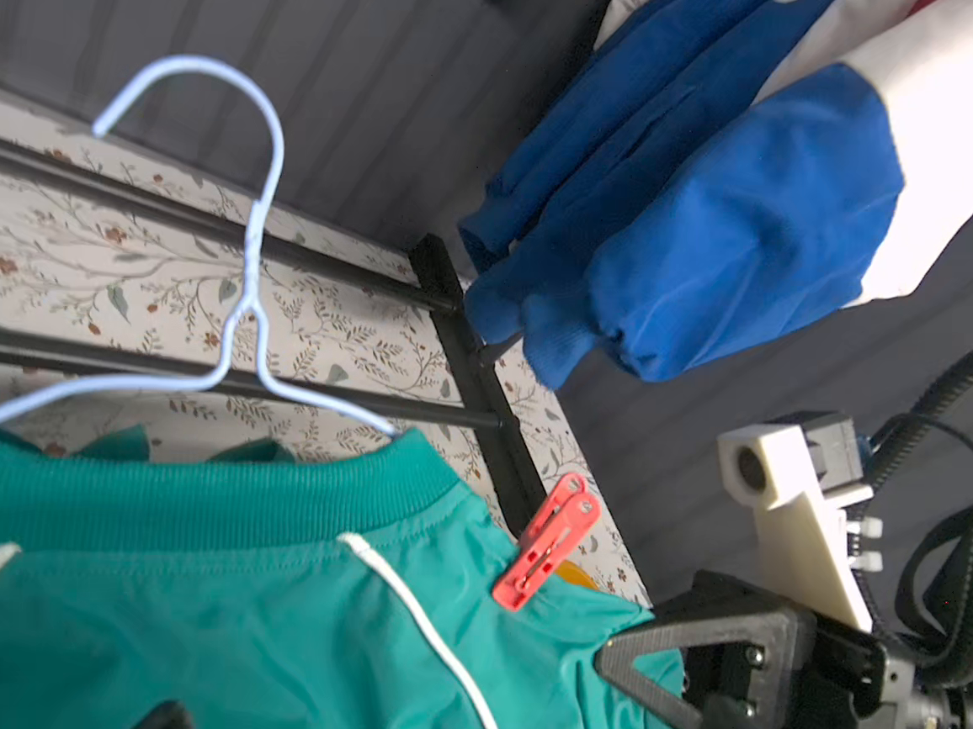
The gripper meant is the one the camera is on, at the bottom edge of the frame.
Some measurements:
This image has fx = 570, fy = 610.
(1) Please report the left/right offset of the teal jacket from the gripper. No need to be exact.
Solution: Estimate: 9 cm left.
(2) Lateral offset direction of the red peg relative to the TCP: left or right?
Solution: Going by the photo, right.
